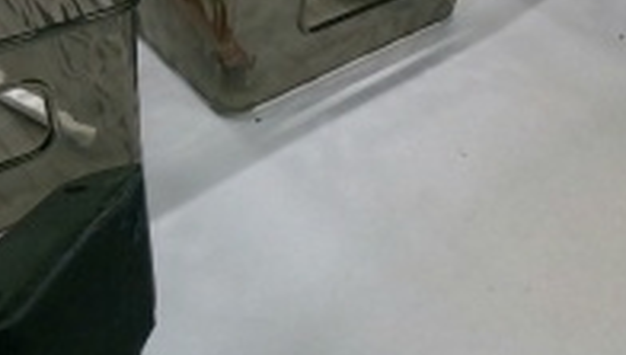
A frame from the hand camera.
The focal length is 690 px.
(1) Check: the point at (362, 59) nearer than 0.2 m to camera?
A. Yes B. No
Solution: B.
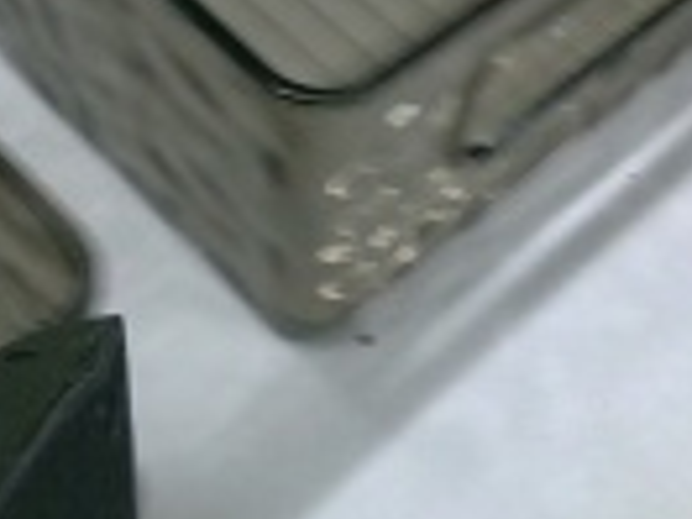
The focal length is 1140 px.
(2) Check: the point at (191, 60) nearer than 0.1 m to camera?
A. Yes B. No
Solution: B.
